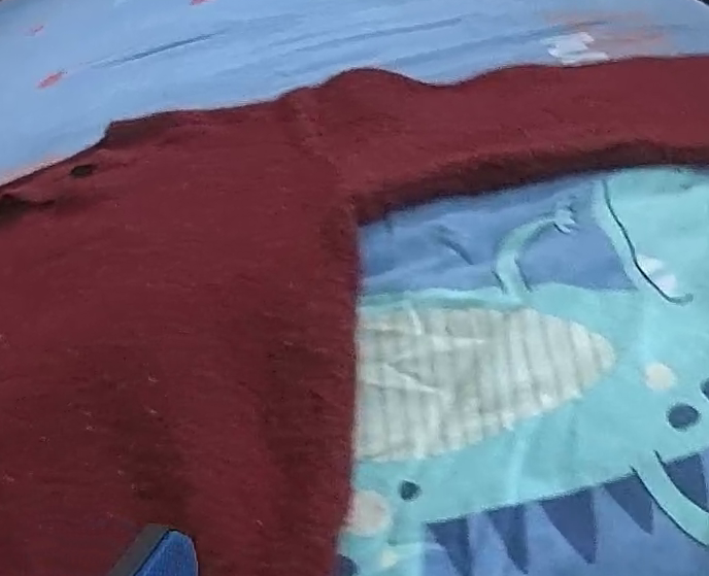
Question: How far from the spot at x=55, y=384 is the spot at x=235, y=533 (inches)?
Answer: Looks like 5.8 inches.

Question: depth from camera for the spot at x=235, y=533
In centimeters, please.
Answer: Around 23.1 centimeters.

